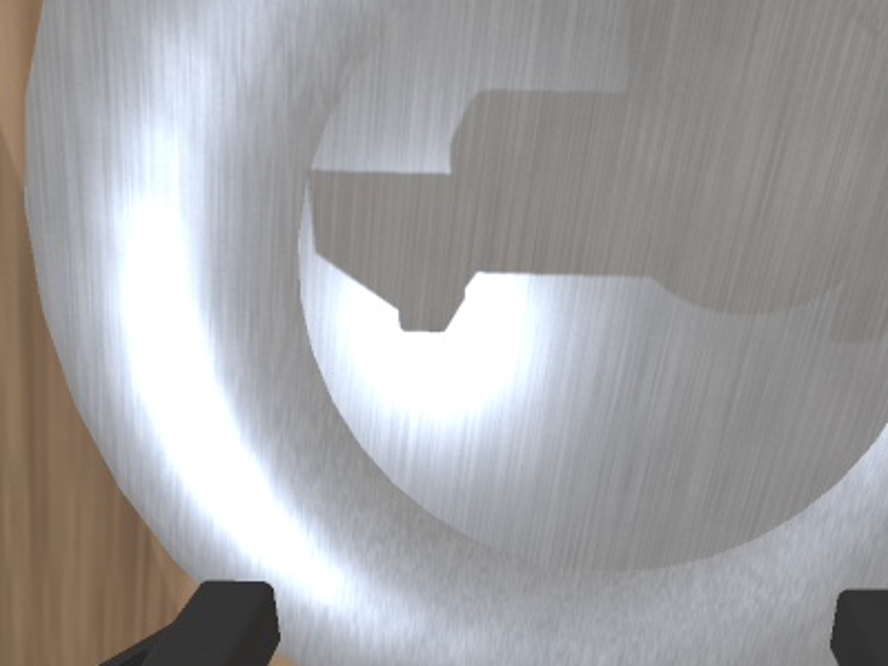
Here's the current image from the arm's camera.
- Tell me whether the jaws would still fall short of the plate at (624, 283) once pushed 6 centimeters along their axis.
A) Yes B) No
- A
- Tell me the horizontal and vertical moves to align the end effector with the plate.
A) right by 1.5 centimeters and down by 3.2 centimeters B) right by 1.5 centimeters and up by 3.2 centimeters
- B
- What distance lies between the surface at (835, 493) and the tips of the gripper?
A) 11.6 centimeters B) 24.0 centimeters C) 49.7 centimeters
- A
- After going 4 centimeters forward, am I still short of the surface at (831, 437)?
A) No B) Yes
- B
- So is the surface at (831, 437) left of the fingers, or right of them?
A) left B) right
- B
